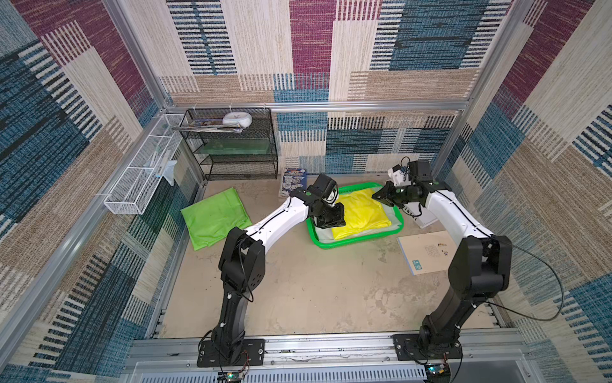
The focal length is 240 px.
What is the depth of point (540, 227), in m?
0.695
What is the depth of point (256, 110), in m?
0.943
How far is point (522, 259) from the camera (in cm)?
75.6
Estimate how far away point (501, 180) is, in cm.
83.0
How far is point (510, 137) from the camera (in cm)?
79.0
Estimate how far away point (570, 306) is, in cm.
62.3
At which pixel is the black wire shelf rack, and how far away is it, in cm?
(235, 143), 108.4 cm
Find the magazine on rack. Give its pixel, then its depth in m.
(202, 125), 0.939 m
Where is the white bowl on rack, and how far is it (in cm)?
(243, 119), 90.1 cm
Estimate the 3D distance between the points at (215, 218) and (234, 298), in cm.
54.8
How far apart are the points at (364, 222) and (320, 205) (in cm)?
30.5
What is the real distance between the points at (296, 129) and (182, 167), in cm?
54.6
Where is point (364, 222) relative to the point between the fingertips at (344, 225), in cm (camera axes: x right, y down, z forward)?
8.5, -0.4, 5.2
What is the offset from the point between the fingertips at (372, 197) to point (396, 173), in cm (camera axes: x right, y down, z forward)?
7.1, -8.1, -5.5
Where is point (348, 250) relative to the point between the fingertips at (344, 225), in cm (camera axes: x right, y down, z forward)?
3.0, 10.9, 9.0
